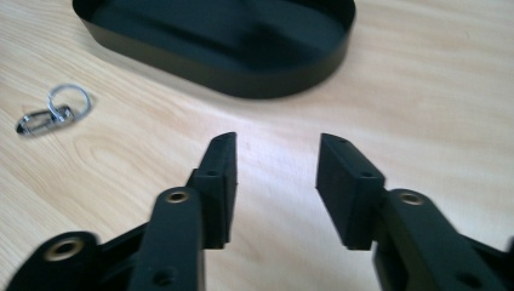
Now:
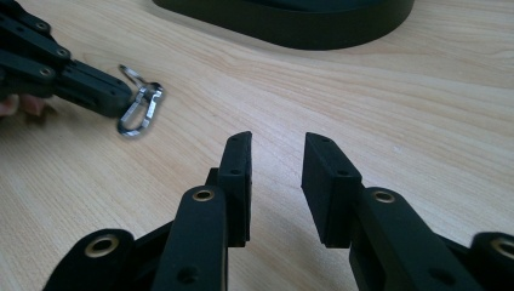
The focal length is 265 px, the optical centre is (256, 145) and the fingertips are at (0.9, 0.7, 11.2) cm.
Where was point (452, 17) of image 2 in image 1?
[380, 65]
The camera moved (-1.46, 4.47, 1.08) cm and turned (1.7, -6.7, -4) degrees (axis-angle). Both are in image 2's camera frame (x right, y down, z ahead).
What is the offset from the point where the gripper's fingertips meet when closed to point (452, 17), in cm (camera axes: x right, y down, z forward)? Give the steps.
Match in image 1: (380, 65)
Lens distortion: small
With the camera's turn undone = (380, 65) rotated by (-1.7, 6.7, 4) degrees = (424, 79)
Disparity in y = 79 - 17 = 62 px
Pixels from centre = 79 - 145 = -66 px
Depth = (focal length × move down - pixels from centre × move ahead) / disparity = (265 × 4.47 - (-66) × 1.08) / 62 = (1184.55 - (-71.28)) / 62 = 1255.83 / 62 = 20.3 cm
Right of the camera ≈ 15.3 cm
Down from the camera ≈ -9.9 cm
From the fingertips = (right, down, depth) - fingertips = (15.3, -9.9, 20.3) - (0.9, 0.7, 11.2) = (14.4, -10.6, 9.1) cm
If I closed now, would that point be between the fingertips? no
